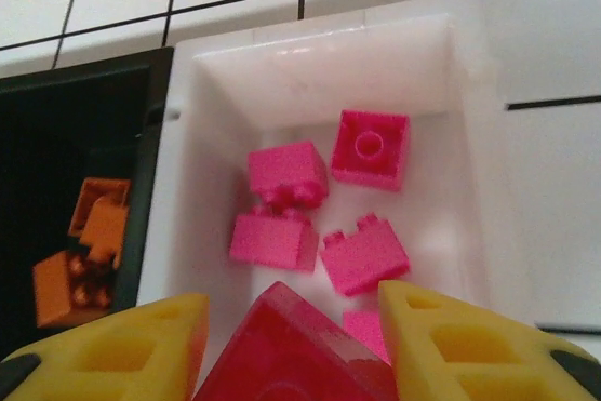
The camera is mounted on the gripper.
Looking at the image, is the white open-top bin @ column 258, row 88 to the left or to the right of the gripper's fingertips? Answer: left
Taking the black container @ column 39, row 131 as reference, does the white open-top bin @ column 258, row 88 lie to the right or left of it in the picture? Answer: right
Is the direct distance between the magenta pink plastic brick @ column 371, row 147 and the gripper's fingertips over 4.8 cm? Answer: yes
